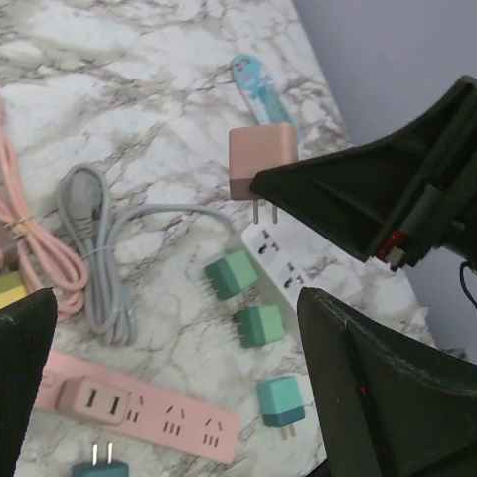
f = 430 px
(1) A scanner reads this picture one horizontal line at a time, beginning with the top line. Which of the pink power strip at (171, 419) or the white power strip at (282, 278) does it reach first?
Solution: the white power strip
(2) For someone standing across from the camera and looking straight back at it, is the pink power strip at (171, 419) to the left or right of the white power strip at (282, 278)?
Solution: right
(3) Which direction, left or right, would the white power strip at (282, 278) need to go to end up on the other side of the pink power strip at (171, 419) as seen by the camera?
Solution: left
